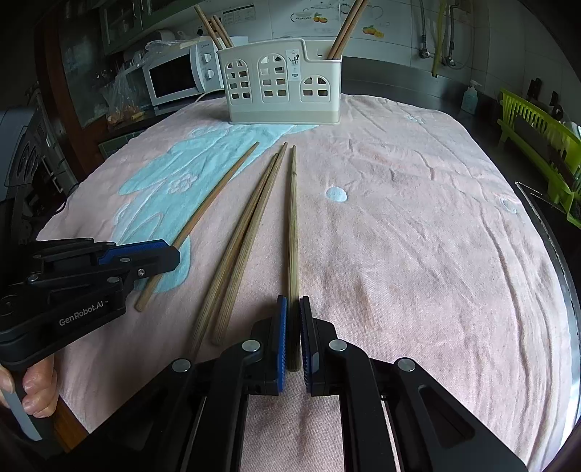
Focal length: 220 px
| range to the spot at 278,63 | 24.5 cm |
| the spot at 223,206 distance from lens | 19.6 cm |
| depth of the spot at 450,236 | 15.3 cm |
